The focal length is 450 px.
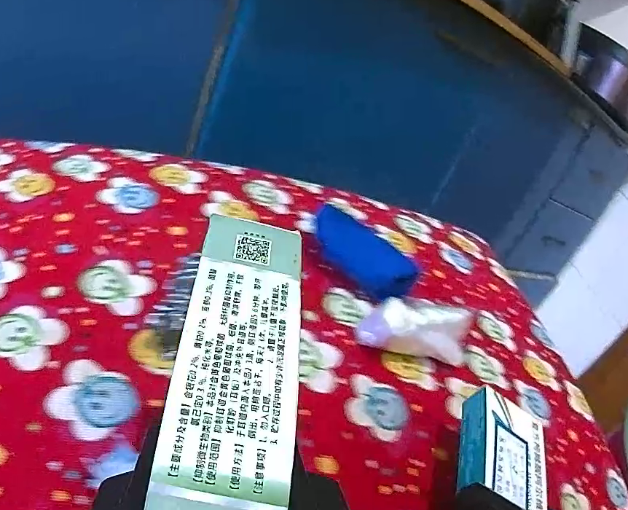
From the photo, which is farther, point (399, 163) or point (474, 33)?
point (399, 163)

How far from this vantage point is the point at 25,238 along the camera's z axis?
0.728 feet

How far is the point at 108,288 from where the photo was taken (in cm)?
22.1

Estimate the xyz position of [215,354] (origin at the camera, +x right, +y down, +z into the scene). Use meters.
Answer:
(-0.019, 0.020, 0.086)

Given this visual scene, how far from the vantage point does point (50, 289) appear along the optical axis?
0.667ft

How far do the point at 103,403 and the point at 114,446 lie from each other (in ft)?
0.07

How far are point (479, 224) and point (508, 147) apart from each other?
0.650 feet

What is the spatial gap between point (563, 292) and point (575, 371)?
0.26m

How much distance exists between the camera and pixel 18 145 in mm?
294

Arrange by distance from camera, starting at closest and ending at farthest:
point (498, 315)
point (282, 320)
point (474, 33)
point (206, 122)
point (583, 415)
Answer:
1. point (282, 320)
2. point (583, 415)
3. point (498, 315)
4. point (206, 122)
5. point (474, 33)

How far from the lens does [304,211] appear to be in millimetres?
363

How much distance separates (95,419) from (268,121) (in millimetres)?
505

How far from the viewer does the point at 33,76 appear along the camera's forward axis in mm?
417

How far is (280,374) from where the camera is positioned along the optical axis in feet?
0.29

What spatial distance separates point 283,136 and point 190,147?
13.1 cm

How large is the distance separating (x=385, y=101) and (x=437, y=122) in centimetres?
12.1

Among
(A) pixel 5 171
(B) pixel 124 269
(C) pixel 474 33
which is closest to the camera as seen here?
(B) pixel 124 269

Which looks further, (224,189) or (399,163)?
(399,163)

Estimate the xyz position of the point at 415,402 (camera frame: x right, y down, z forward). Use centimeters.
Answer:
(6.1, 8.2, 24.6)

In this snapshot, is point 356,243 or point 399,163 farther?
point 399,163

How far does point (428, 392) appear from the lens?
258 mm

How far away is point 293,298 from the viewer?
0.10 meters

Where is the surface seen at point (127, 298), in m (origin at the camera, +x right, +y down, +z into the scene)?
(-0.097, 0.022, 0.220)
